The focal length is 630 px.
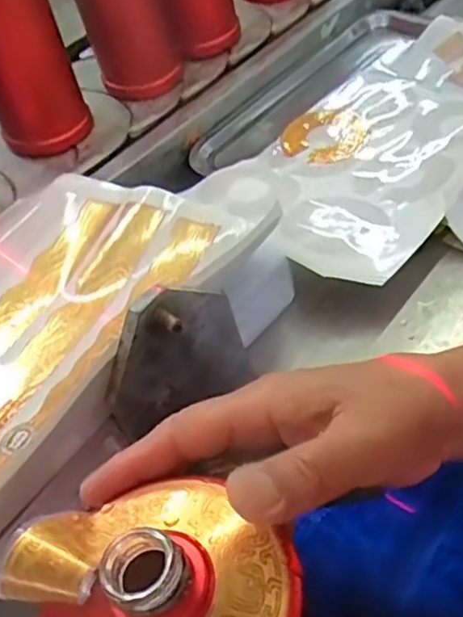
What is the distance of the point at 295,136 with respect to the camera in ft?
2.11

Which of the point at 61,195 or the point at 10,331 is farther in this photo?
the point at 61,195

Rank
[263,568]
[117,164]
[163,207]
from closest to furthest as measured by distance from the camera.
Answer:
[263,568], [163,207], [117,164]

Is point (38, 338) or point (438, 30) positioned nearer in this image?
point (38, 338)

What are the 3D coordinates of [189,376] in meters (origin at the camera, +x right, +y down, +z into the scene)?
(-0.026, 0.045, 0.401)

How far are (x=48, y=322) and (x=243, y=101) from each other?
37.5 centimetres

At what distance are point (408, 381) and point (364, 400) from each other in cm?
2.2

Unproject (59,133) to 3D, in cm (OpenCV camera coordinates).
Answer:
(-16.7, -17.0, 66.4)

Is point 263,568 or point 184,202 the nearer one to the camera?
point 263,568

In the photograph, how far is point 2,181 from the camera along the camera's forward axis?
654 millimetres

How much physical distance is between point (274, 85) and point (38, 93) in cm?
26.2

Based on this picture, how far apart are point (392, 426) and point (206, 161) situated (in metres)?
0.46

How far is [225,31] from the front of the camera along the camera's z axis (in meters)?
0.75

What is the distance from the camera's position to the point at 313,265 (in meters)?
0.47

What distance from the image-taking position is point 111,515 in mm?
227

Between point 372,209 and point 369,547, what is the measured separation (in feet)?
1.02

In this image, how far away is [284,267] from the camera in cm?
48.3

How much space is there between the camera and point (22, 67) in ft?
2.01

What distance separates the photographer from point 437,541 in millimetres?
320

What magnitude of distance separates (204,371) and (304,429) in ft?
0.61

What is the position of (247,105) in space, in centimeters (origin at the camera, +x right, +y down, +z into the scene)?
(2.1, -22.5, 72.9)

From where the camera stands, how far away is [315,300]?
527 mm

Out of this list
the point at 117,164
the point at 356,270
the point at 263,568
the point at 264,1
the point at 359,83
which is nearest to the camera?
the point at 263,568
